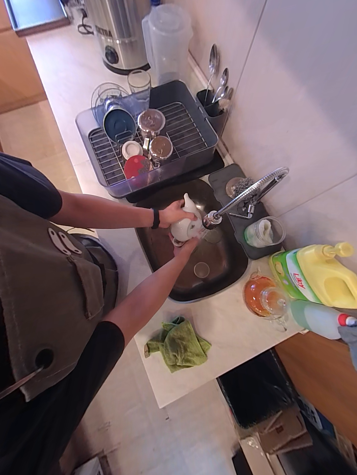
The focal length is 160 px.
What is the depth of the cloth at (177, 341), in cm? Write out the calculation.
Edge pixels: (162, 323), (205, 362)
Actual size: about 17.3 cm
Size in the image = sqrt((205 - 162)^2 + (362 - 323)^2) = 58 px
Depth = focal length * actual size / size in the image = 160 * 17.3 / 58 = 47.7 cm
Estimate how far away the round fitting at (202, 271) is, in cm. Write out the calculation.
Edge pixels: (201, 261), (201, 279)
Actual size: about 8.0 cm
Size in the image = 279 - 261 = 18 px
Depth = focal length * actual size / size in the image = 160 * 8.0 / 18 = 71.1 cm
